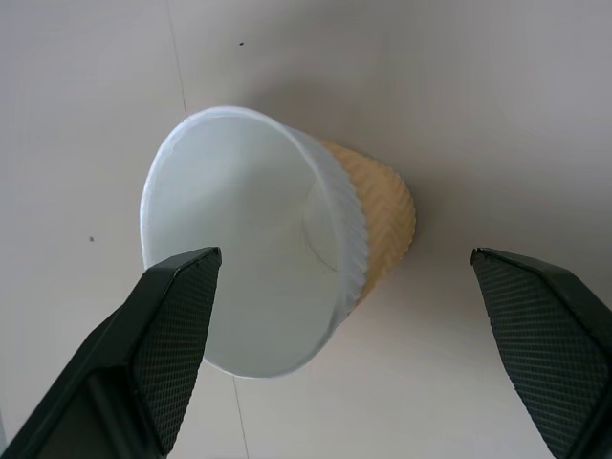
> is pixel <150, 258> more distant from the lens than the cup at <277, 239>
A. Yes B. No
B
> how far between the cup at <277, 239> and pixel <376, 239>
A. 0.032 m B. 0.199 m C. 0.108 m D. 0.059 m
D
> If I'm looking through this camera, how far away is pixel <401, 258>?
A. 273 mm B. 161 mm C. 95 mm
B
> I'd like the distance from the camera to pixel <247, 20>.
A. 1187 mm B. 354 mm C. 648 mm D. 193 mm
D
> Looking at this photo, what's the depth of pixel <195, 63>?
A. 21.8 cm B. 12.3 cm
A
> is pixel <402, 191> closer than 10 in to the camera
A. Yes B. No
A
